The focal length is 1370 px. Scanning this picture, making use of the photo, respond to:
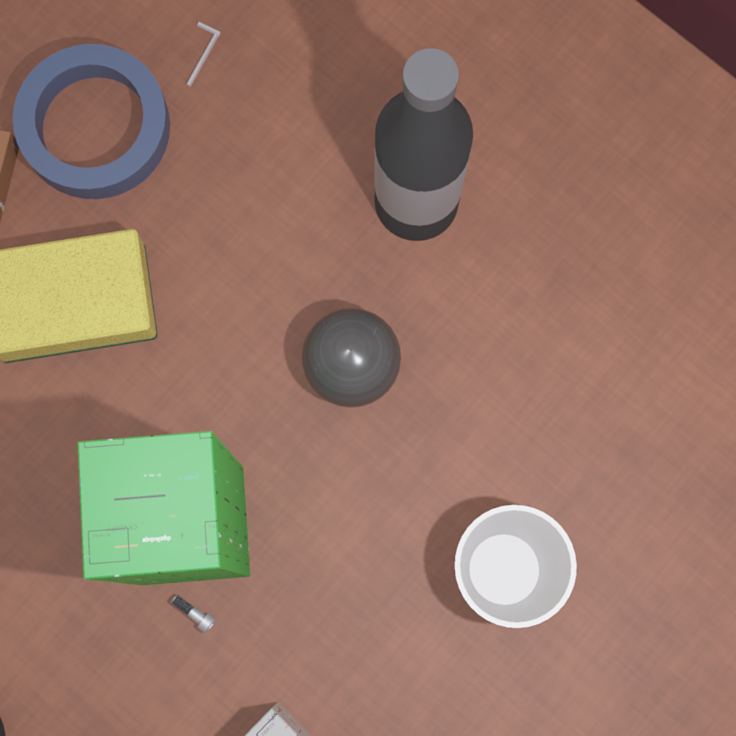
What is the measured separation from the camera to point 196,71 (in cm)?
98.3

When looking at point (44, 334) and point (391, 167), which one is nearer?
point (391, 167)

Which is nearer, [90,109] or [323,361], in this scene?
[323,361]

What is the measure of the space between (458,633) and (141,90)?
435 millimetres

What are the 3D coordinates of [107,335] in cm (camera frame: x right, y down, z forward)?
(-17.5, -2.1, 91.7)

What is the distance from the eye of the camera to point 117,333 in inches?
36.09

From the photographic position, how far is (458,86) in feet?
3.23

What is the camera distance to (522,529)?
2.951ft

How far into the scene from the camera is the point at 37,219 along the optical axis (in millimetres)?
967

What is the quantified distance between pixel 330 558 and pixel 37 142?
35.3 cm

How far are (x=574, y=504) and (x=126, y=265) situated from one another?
34.5cm

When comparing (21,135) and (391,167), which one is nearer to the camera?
(391,167)

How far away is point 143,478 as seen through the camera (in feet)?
2.44

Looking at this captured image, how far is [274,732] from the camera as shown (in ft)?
2.77

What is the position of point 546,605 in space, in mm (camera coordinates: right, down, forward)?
(113, 150, 861)

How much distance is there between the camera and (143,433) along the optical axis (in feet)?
3.09

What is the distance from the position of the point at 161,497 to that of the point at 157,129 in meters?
0.32
